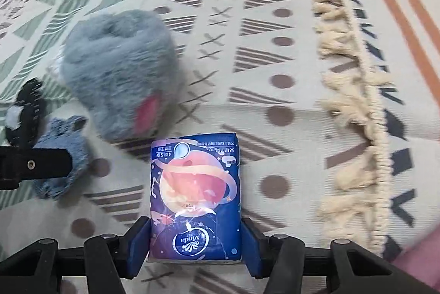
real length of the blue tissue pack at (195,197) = 0.061 m
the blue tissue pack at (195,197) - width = 0.043 m
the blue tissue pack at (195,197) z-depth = 0.132 m
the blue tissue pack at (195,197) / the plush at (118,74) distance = 0.078 m
